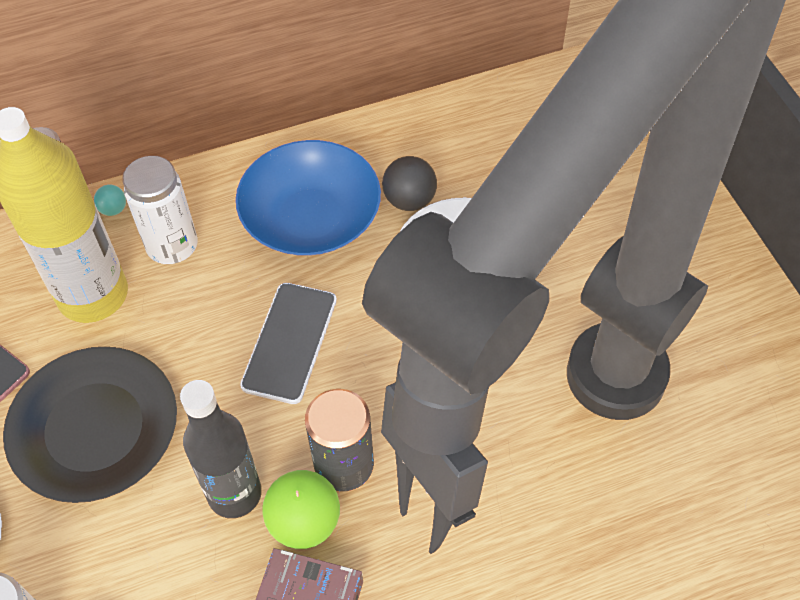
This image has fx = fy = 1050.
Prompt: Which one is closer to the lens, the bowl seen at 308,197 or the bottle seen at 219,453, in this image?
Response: The bottle.

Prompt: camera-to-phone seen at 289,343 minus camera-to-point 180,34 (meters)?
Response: -0.23 m.

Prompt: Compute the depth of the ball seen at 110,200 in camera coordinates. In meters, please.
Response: 1.32 m.

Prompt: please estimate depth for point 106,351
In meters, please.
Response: 1.22 m.

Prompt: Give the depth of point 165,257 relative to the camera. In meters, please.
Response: 1.29 m.

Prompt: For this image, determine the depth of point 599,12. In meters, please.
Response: 2.66 m.

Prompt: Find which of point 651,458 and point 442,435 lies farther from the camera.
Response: Point 651,458.

